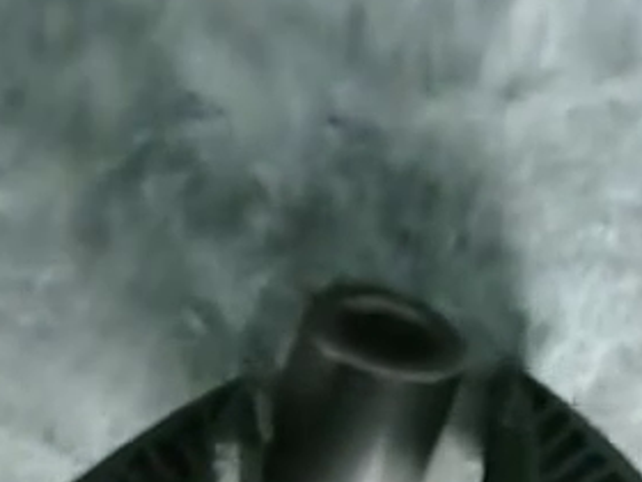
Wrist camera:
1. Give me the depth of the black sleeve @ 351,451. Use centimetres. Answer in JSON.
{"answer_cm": 10.1}
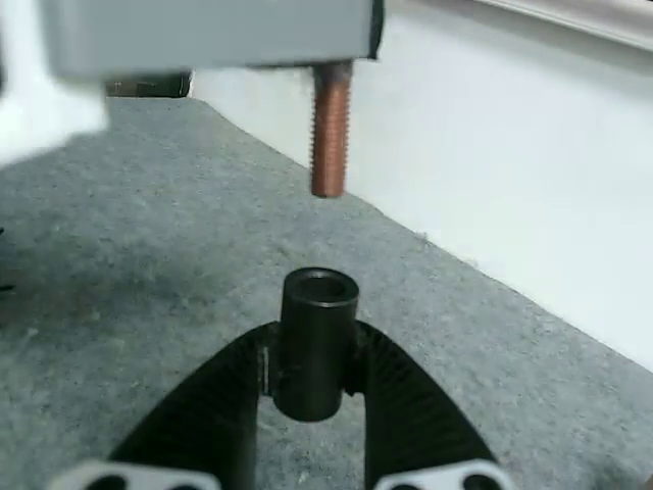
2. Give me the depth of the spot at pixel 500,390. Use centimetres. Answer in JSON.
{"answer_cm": 33.2}
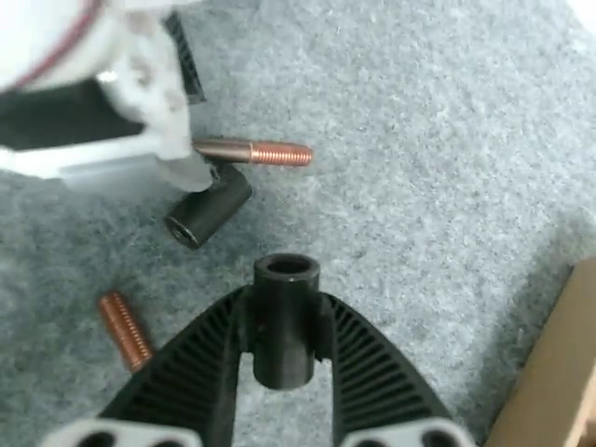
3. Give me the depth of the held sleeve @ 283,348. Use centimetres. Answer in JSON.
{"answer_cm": 11.7}
